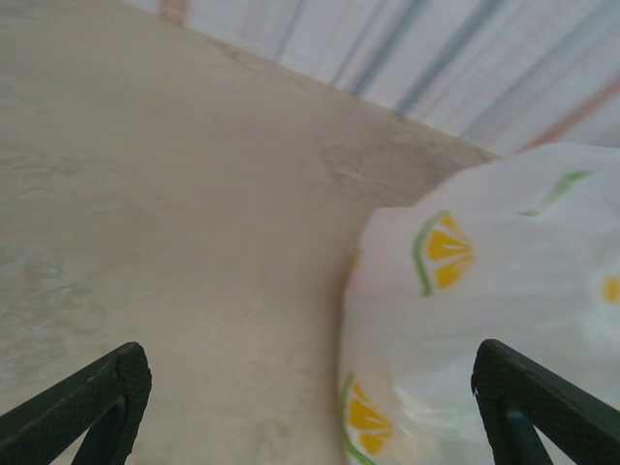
1. I want to know how far pixel (214, 26) is from the camera.
47.5cm.
2. As seen in the photo, which lies farther from the camera: pixel (69, 310) or the bag seen at (485, 310)?
Pixel (69, 310).
3. Given pixel (36, 152) and pixel (170, 445), return the one farther from the camera.
Pixel (36, 152).
4. How far back from the lens is pixel (263, 164)?
42.0cm.
5. Estimate the camera's range to pixel (338, 168).
47.1cm.
6. Give me the range from the camera to pixel (353, 247).
41.7cm.
7. Estimate the real-world distance between the bag seen at (485, 310) and pixel (353, 247).
21.5cm.
